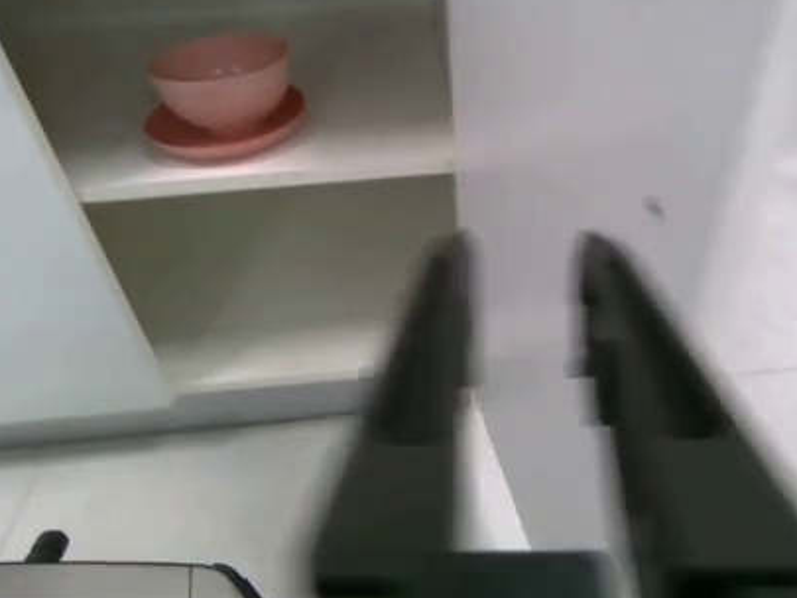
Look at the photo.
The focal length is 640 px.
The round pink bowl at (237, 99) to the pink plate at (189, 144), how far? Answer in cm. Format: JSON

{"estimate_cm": 6.9}

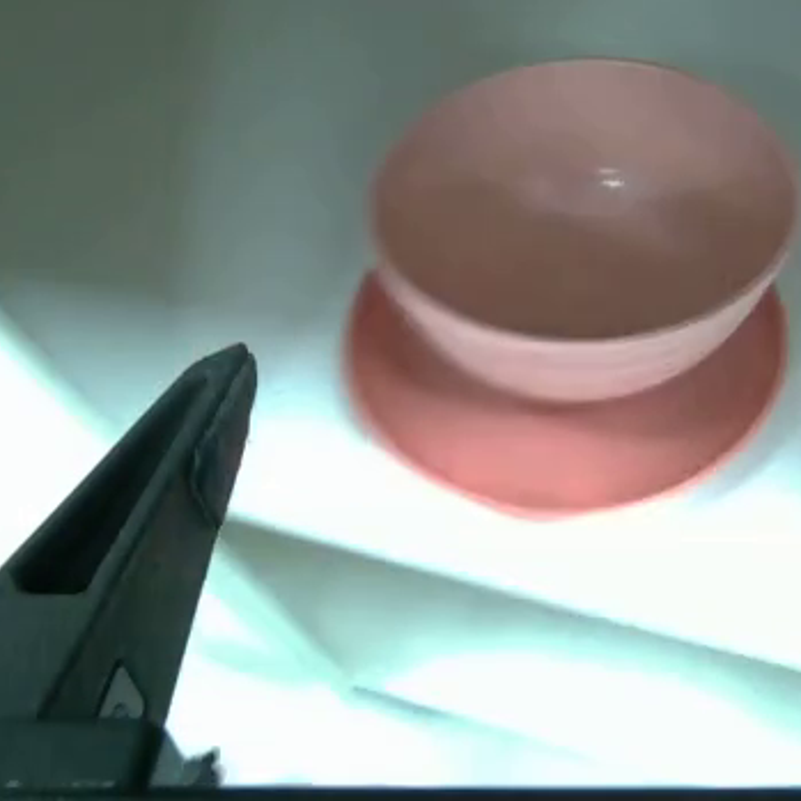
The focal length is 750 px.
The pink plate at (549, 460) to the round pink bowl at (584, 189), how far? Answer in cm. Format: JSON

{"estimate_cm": 11.2}

